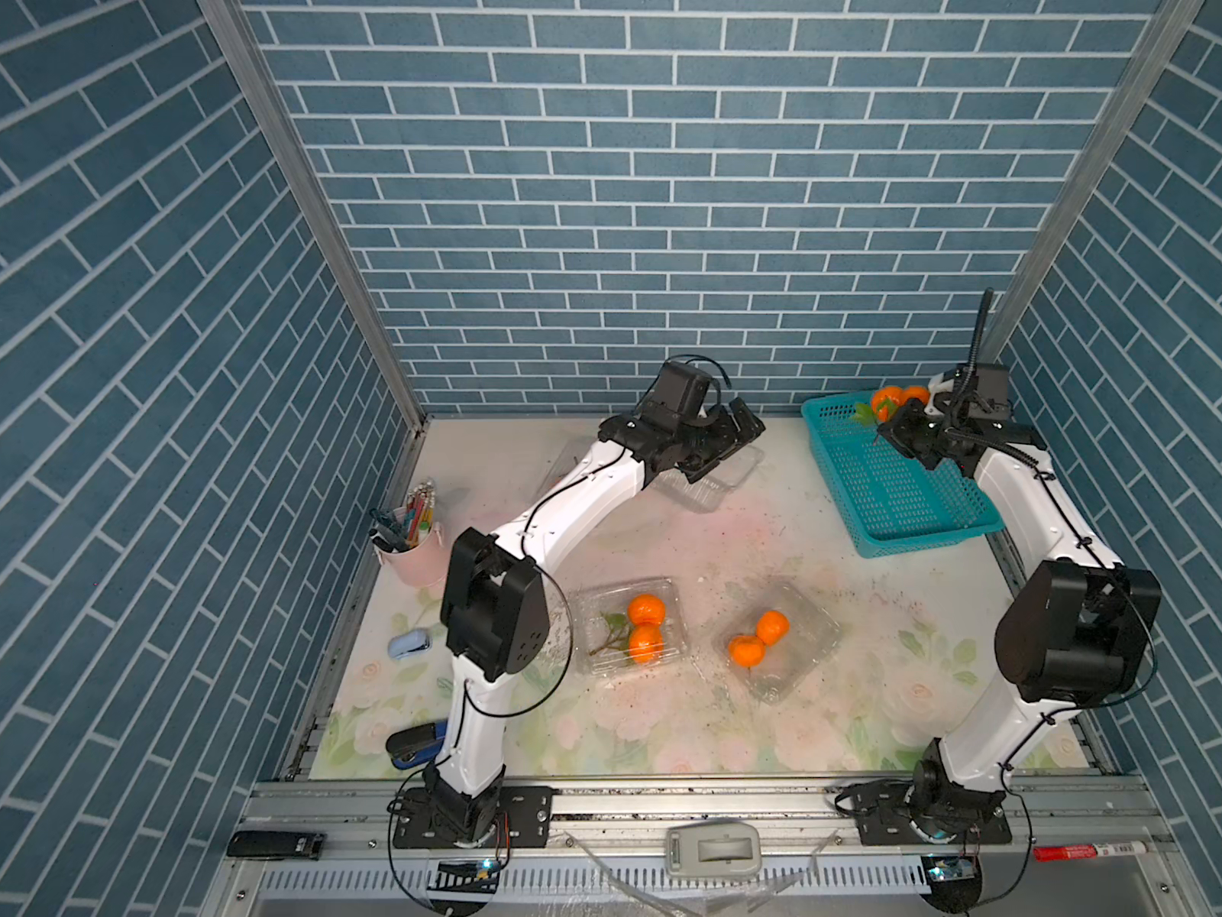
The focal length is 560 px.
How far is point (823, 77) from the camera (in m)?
0.776
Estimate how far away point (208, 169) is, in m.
0.700
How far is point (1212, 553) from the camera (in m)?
0.685
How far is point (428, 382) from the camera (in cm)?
119.9
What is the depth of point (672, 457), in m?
0.676
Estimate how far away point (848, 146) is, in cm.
84.7
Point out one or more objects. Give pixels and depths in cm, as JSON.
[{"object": "front left orange pair", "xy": [638, 632], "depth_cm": 87.2}, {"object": "grey box on rail", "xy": [698, 849], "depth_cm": 70.6}, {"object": "front right orange pair", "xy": [772, 627], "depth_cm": 88.2}, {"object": "black device on rail", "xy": [268, 846], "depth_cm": 69.8}]
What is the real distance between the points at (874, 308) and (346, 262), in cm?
95.2
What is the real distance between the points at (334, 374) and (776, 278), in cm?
79.5
